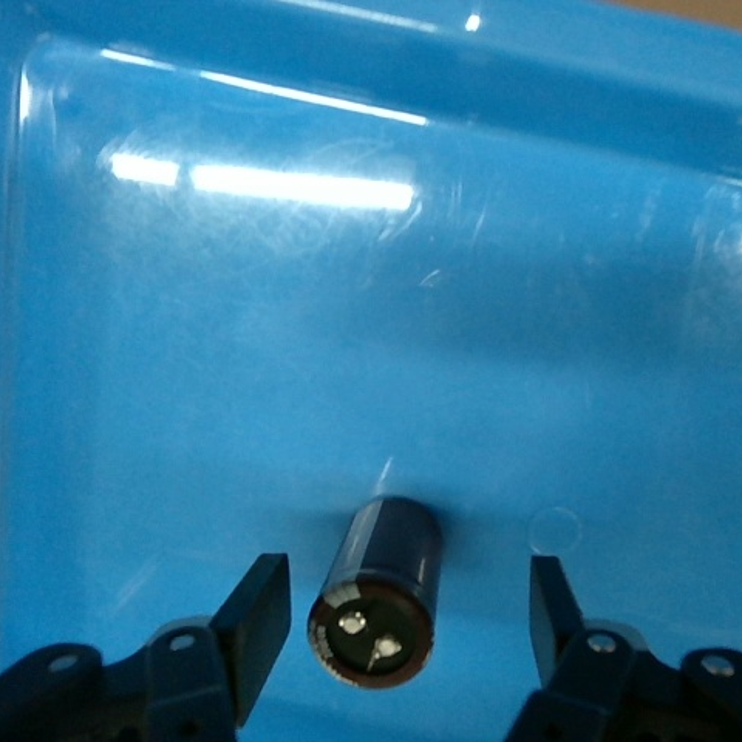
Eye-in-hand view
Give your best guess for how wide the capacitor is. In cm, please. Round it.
3

